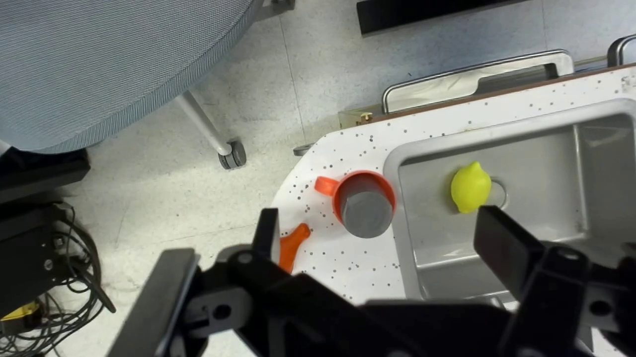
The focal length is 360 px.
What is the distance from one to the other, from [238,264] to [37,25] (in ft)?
1.65

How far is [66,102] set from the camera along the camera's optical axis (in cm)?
46.0

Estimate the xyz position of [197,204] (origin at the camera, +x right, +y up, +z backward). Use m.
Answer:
(-0.313, -0.066, -0.952)

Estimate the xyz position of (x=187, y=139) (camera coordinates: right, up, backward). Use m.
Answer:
(-0.329, 0.100, -0.924)

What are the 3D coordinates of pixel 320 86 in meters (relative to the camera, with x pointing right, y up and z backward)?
(0.007, 0.228, -0.891)

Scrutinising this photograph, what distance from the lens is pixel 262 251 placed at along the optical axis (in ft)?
0.38

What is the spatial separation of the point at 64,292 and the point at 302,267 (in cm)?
89.7

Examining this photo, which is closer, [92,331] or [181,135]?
[181,135]

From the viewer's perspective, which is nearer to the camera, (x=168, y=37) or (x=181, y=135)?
(x=168, y=37)

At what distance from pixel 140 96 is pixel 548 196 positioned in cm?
51.6

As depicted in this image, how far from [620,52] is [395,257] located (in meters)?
0.38

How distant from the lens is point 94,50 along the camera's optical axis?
0.44 metres

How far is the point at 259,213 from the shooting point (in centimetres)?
95.1

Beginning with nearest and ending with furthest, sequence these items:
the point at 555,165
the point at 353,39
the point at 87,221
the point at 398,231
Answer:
the point at 398,231, the point at 555,165, the point at 353,39, the point at 87,221

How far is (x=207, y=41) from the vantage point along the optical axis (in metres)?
0.44

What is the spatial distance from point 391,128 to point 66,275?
3.002 feet

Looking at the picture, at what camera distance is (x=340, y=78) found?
886 mm

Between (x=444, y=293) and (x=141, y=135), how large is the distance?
827mm

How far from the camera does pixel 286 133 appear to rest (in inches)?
35.89

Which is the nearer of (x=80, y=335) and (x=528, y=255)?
(x=528, y=255)

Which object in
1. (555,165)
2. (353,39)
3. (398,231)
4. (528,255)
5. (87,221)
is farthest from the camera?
(87,221)

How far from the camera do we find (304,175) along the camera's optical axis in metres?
0.36

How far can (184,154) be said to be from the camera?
3.054 feet
